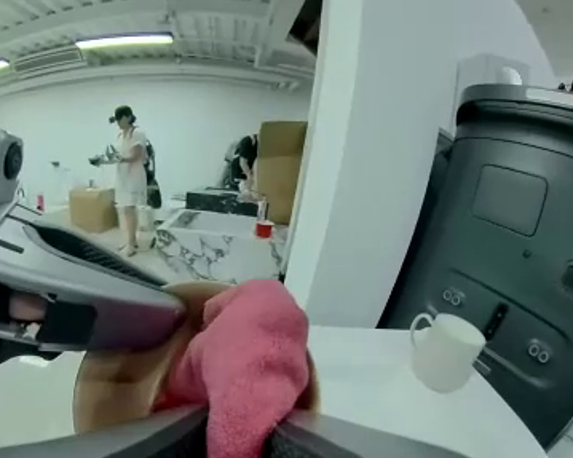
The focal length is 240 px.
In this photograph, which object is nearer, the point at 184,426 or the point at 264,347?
the point at 184,426

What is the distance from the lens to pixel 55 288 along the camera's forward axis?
58 mm

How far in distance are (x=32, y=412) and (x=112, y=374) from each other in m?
0.269

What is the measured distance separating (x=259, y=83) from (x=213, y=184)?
1.761 metres

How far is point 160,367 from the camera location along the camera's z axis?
0.315 ft

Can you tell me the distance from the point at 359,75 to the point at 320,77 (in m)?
1.181

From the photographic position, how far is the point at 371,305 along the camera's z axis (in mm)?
659

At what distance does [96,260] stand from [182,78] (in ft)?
14.182

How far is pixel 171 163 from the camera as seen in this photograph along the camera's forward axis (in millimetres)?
3672

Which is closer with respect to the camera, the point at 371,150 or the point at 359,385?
the point at 359,385

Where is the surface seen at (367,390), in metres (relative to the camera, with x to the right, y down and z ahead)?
(0.127, 0.220, 0.297)

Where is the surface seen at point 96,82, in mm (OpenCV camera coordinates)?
(-2881, -2620, 3057)

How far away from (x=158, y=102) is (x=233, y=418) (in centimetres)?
440.1

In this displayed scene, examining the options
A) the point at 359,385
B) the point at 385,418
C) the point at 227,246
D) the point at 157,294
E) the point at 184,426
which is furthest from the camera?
the point at 227,246

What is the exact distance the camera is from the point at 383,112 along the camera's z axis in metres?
0.537

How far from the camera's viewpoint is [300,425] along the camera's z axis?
0.069 m

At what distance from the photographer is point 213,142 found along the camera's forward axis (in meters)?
3.739

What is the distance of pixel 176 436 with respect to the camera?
0.053 m

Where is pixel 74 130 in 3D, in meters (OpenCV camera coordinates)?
(-3.416, -1.912, 3.120)

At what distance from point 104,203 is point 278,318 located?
3.988 m

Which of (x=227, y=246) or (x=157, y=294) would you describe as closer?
(x=157, y=294)

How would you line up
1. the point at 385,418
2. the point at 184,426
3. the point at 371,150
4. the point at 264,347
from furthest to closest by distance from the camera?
the point at 371,150
the point at 385,418
the point at 264,347
the point at 184,426

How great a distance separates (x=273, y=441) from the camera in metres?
0.066
